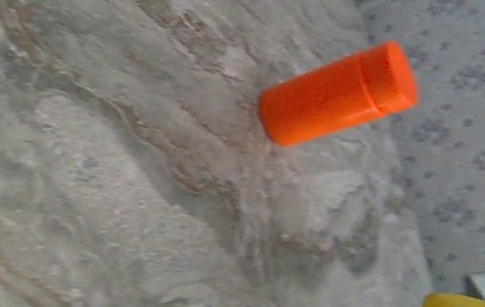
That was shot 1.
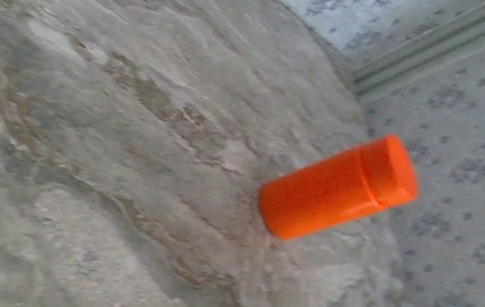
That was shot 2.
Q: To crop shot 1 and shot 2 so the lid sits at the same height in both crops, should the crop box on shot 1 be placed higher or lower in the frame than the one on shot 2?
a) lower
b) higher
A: b
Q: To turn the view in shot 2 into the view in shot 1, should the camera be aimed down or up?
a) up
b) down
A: b
